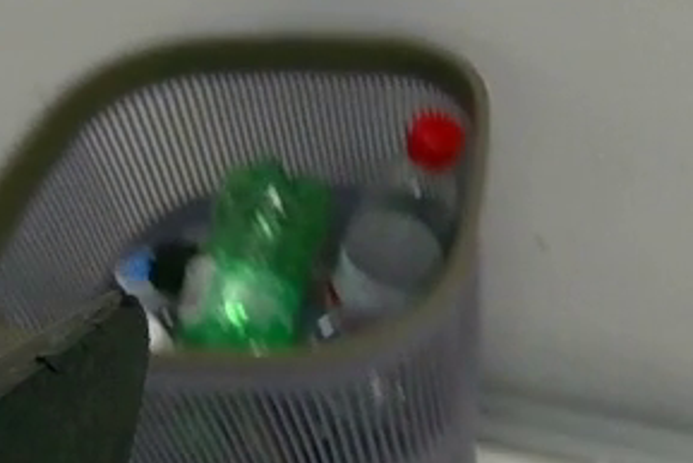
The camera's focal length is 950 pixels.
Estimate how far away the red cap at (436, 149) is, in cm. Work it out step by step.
Real span ≈ 3.4 cm
Edges: (436, 111), (436, 171)
Apparent span = 171 - 111 = 60 px
Depth = focal length * real span / apparent span = 950 * 3.4 / 60 = 53.8 cm
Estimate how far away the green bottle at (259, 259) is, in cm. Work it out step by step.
Real span ≈ 5.7 cm
Edges: (207, 245), (313, 275)
Apparent span = sqrt((313 - 207)^2 + (275 - 245)^2) = 110 px
Depth = focal length * real span / apparent span = 950 * 5.7 / 110 = 49.2 cm
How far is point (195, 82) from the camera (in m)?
0.580
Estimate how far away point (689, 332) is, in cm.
66.0
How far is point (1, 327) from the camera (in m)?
0.403
